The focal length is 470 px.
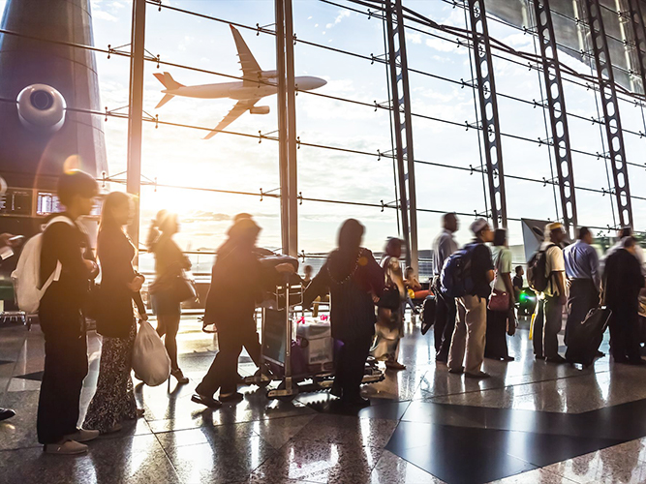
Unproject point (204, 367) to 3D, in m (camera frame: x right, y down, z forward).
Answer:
(-1.02, 1.08, 4.05)

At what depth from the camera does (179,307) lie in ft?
11.3

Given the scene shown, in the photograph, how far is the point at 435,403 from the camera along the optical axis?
116 inches

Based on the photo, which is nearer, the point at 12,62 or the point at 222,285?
the point at 222,285

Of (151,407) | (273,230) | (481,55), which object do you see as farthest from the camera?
(481,55)

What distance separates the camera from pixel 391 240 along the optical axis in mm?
4005

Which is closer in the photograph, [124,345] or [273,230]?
[124,345]

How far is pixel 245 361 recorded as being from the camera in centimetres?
438

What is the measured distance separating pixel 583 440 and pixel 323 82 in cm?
742

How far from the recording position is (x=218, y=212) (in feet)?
25.2

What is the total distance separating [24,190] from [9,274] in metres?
1.13

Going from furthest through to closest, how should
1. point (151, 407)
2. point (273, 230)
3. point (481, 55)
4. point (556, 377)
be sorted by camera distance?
1. point (481, 55)
2. point (273, 230)
3. point (556, 377)
4. point (151, 407)

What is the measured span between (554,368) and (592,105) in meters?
11.1

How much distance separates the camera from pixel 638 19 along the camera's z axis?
14289 mm

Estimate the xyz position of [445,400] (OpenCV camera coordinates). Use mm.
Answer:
(786, 1020, 3017)

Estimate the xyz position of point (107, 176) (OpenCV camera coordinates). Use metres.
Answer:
(-3.09, -0.94, 6.76)

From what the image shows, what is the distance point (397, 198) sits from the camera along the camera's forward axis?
9320 mm

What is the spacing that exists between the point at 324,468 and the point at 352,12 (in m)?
9.40

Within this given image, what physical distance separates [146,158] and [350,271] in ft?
16.7

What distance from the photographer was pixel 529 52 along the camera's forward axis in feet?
38.4

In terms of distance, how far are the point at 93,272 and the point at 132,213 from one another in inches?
15.3

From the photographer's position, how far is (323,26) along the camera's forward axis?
8930mm

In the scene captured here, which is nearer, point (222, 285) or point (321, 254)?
point (222, 285)
